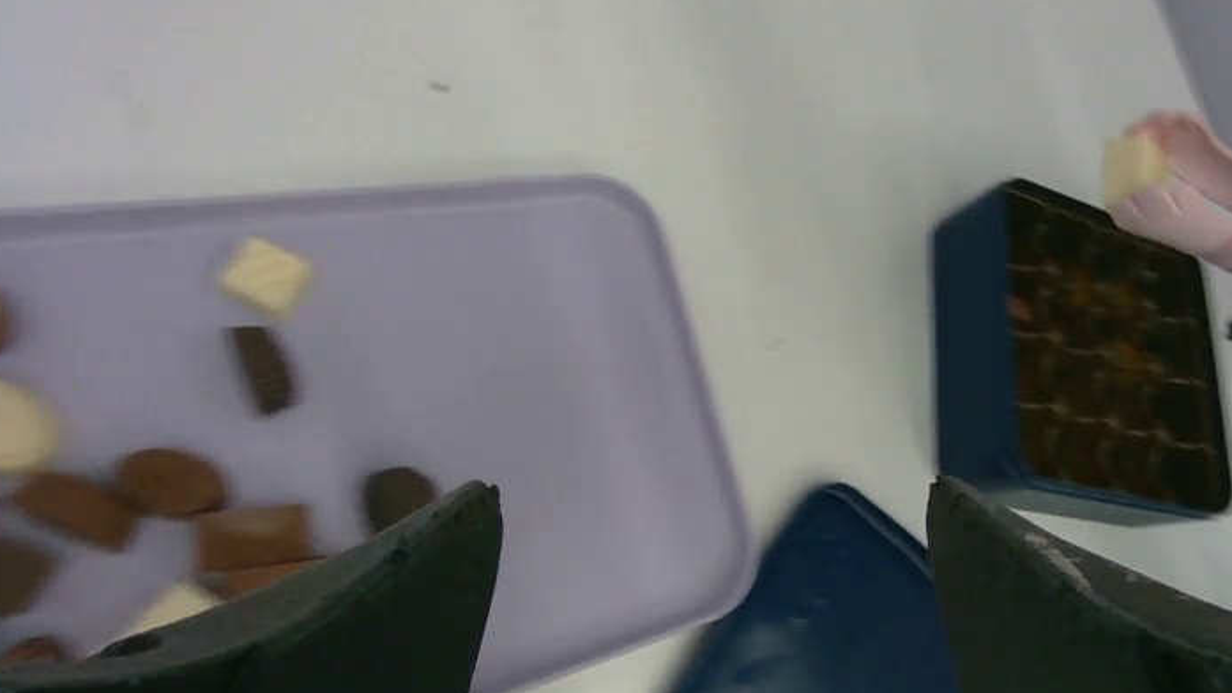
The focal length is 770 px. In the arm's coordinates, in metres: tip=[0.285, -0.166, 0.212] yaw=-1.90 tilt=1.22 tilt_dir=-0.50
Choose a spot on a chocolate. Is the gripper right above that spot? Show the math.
Chocolate: at (170, 483)
Where the gripper would land: (512, 566)
Gap right in the image ≈ -0.123 m
Gap up in the image ≈ 0.023 m
Image right, in the arm's axes = (cos(yaw), sin(yaw)) = (cos(-1.90), sin(-1.90)) = (-0.323, -0.946)
Image up, in the arm's axes = (-sin(yaw), cos(yaw)) = (0.946, -0.323)
Move = gap right × image right + gap up × image up = -0.123 × (-0.323, -0.946) + 0.023 × (0.946, -0.323) = (0.061, 0.109) m
New position = tip + move = (0.285, -0.166) + (0.061, 0.109) = (0.346, -0.057) m
Length of the move = √(0.061² + 0.109²) = 0.125 m
Lined up (within 0.02 m)? 0.125 ≥ 0.02, so no
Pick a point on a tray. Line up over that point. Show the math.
Tray: at (486, 338)
Where the gripper would land: (512, 566)
Gap right in the image ≈ -0.019 m
Gap up in the image ≈ 0.099 m
Image right, in the arm's axes = (cos(yaw), sin(yaw)) = (cos(-1.90), sin(-1.90)) = (-0.323, -0.946)
Image up, in the arm's axes = (-sin(yaw), cos(yaw)) = (0.946, -0.323)
Move = gap right × image right + gap up × image up = -0.019 × (-0.323, -0.946) + 0.099 × (0.946, -0.323) = (0.100, -0.014) m
New position = tip + move = (0.285, -0.166) + (0.100, -0.014) = (0.385, -0.180) m
Length of the move = √(0.100² + (-0.014)²) = 0.101 m
Lined up before moving (within 0.02 m)? 0.101 ≥ 0.02, so no
